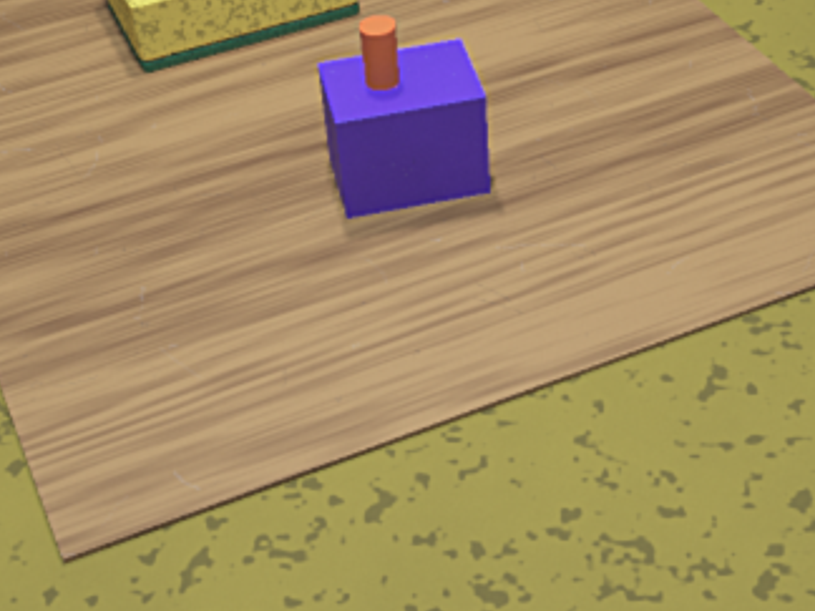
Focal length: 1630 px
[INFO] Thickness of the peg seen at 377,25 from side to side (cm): 1.4
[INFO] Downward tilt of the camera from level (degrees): 41
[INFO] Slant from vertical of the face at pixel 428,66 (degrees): 90
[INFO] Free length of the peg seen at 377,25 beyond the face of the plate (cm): 2.6
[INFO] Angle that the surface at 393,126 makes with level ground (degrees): 89
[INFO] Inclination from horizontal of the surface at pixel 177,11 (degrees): 89
